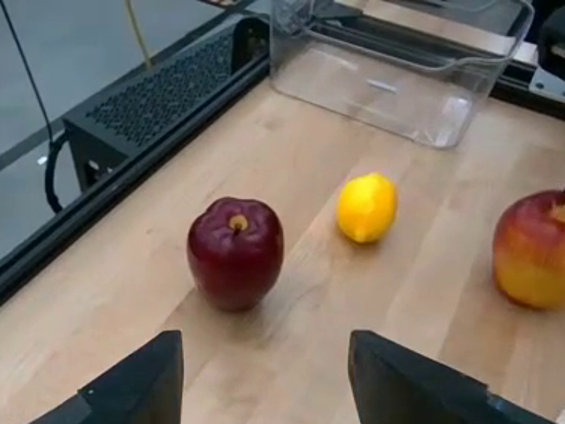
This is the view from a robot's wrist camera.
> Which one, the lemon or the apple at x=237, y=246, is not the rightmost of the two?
the apple
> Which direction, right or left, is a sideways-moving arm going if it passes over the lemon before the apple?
left
